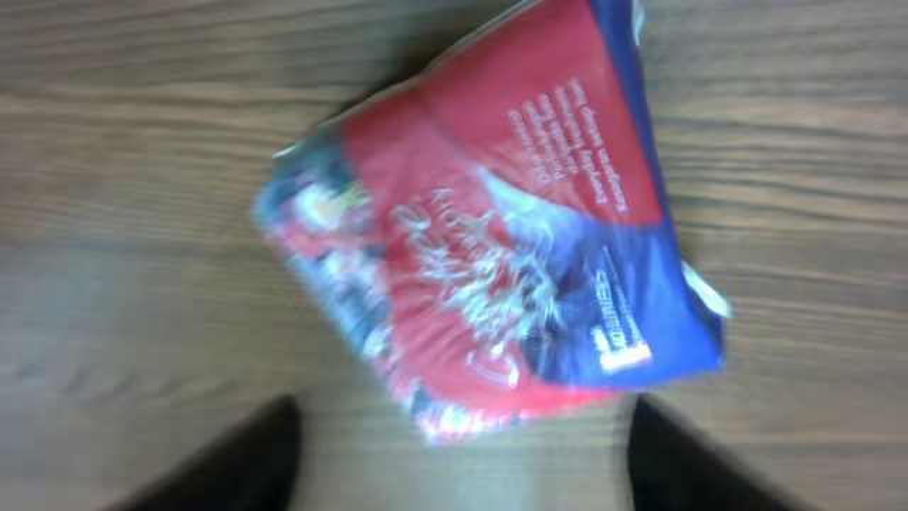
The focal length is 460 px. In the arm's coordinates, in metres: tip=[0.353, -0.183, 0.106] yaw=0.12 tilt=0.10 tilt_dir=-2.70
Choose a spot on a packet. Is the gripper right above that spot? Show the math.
Packet: pixel (464, 217)
Going straight down, the gripper lands at: (469, 282)
Gap right in the image ≈ -0.002 m
Gap up in the image ≈ 0.021 m
Image right, in the arm's axes = (cos(yaw), sin(yaw)) = (cos(0.12), sin(0.12)) = (0.993, 0.120)
Image up, in the arm's axes = (-sin(yaw), cos(yaw)) = (-0.120, 0.993)
Move = gap right × image right + gap up × image up = -0.002 × (0.993, 0.120) + 0.021 × (-0.120, 0.993) = (-0.005, 0.021) m
New position = tip + move = (0.353, -0.183) + (-0.005, 0.021) = (0.348, -0.162) m
Length of the move = √((-0.005)² + 0.021²) = 0.022 m
Lined up (within 0.02 m)? 0.022 ≥ 0.02, so no
